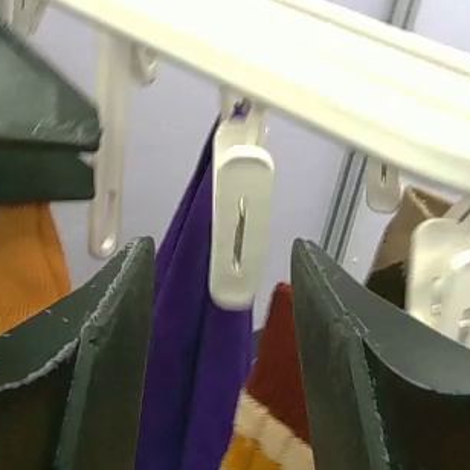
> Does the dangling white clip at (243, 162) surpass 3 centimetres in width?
no
